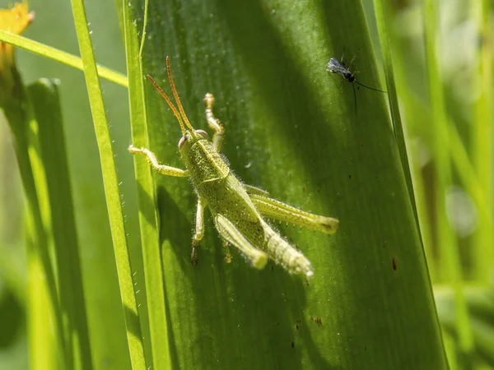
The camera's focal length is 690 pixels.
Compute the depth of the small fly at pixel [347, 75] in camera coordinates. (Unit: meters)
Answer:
The small fly at pixel [347, 75] lies at roughly 0.056 m from the camera.
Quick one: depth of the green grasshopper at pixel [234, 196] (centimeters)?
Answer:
The z-distance from the camera to the green grasshopper at pixel [234, 196] is 6.8 cm.
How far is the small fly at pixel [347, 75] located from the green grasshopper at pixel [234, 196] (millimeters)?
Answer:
The direct distance between the small fly at pixel [347, 75] and the green grasshopper at pixel [234, 196] works out to 18 mm.
